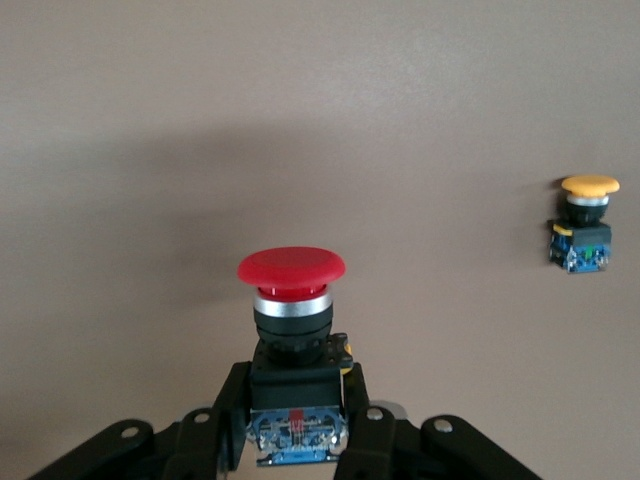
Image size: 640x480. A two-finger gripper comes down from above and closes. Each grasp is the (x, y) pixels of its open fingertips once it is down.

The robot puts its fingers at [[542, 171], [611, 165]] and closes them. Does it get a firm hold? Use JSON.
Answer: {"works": false, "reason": "slips"}

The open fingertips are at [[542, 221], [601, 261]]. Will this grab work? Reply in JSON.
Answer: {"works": true}

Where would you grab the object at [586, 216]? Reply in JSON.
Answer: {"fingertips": [[539, 227], [606, 217]]}

